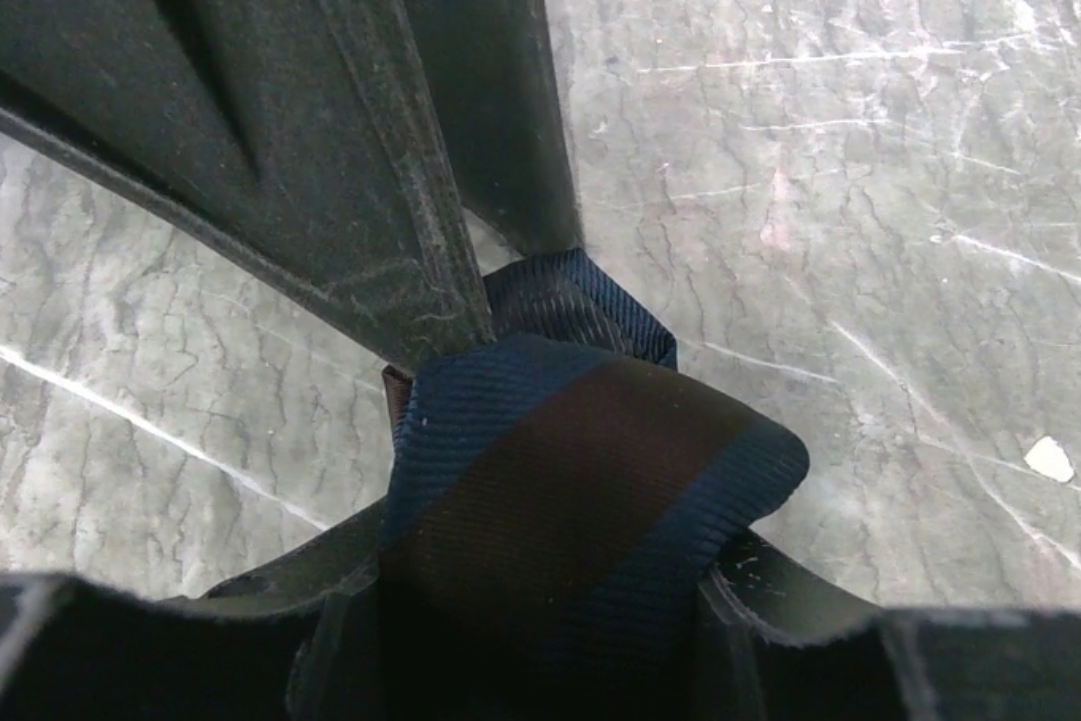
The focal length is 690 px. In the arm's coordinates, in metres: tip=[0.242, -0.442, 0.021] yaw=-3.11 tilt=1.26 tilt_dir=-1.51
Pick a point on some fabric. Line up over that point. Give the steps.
Fabric: pixel (583, 475)
Going straight down, the gripper lands at: (565, 465)
Gap right in the image ≈ 0.009 m
Gap up in the image ≈ -0.014 m
Image right, in the arm's axes = (cos(yaw), sin(yaw)) = (cos(-3.11), sin(-3.11)) = (-1.000, -0.032)
Image up, in the arm's axes = (-sin(yaw), cos(yaw)) = (0.032, -1.000)
Move = gap right × image right + gap up × image up = 0.009 × (-1.000, -0.032) + (-0.014) × (0.032, -1.000) = (-0.009, 0.014) m
Target = tip + move = (0.242, -0.442) + (-0.009, 0.014) = (0.233, -0.428) m
Length of the move = √((-0.009)² + 0.014²) = 0.017 m
Lined up before moving (within 0.02 m)? 0.017 < 0.02, so yes
